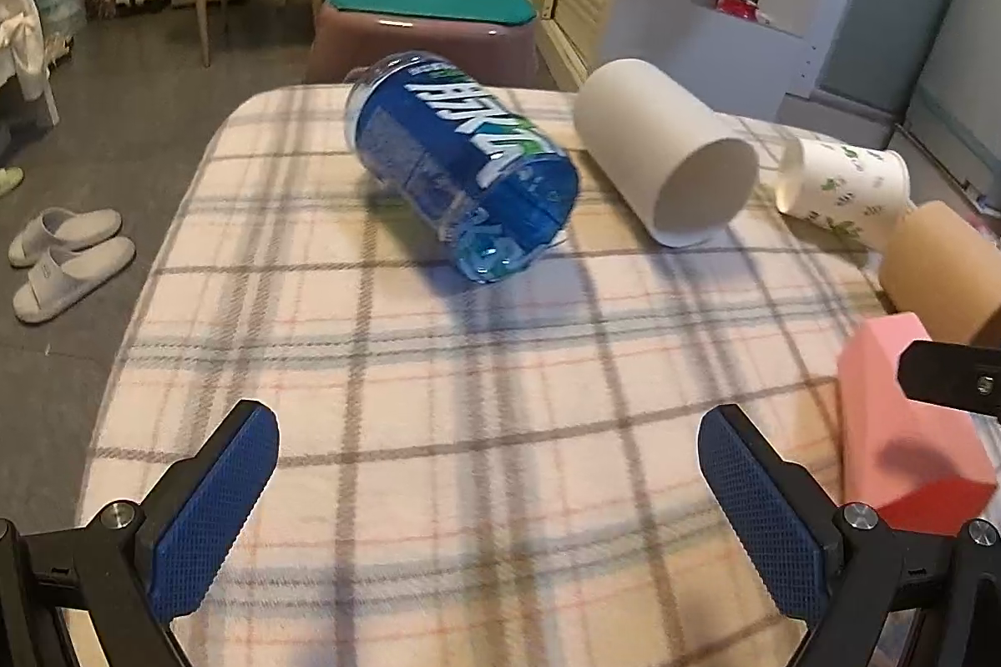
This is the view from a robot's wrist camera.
the blue plastic bottle at <485, 177> grip opening ... 6 cm
object length the blue plastic bottle at <485, 177> ... 12 cm
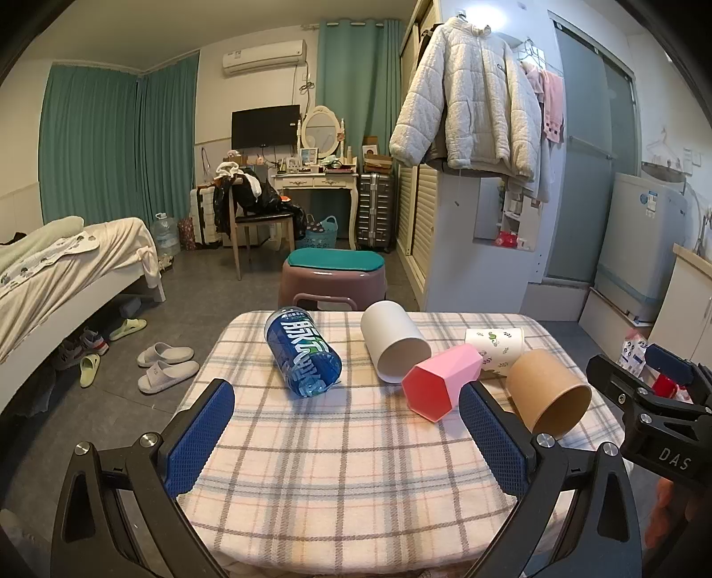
object length the blue drink can at <295, 356> ... 12 cm
